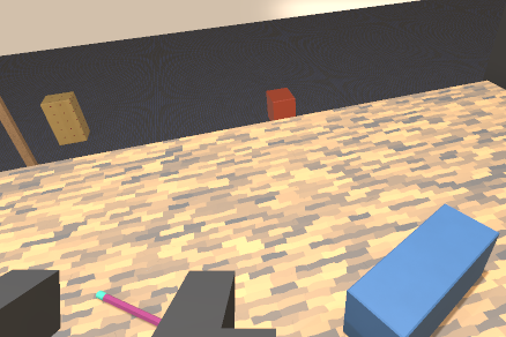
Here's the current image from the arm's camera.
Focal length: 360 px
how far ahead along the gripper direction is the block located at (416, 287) approximately 20.0 centimeters
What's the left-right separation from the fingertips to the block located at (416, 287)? right by 16.9 centimeters
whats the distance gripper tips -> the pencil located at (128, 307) approximately 32.5 centimeters
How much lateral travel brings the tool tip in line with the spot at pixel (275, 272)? right by 4.9 centimeters
